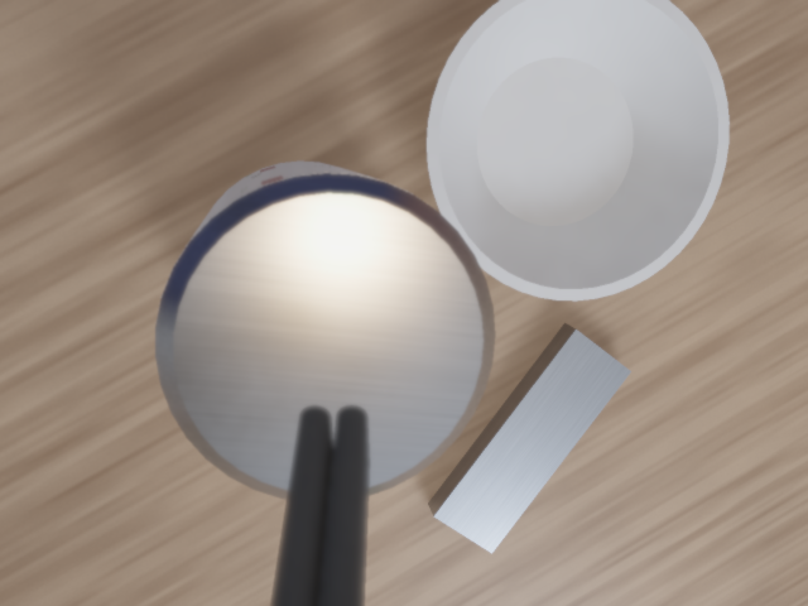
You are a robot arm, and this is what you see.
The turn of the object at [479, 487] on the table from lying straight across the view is 53°.
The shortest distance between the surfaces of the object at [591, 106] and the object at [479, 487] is 2.2 centimeters.
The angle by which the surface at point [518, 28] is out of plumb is 39°.
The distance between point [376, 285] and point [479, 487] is 14.9 centimeters.
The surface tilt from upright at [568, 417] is 90°.
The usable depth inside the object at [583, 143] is 2.3 centimeters.
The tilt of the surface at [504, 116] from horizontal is 0°.
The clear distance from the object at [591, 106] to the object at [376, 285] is 1.1 centimeters.
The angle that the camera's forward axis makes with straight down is 16°.
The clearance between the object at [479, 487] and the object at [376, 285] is 5.6 centimeters.
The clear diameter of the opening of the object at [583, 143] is 9.7 centimeters.
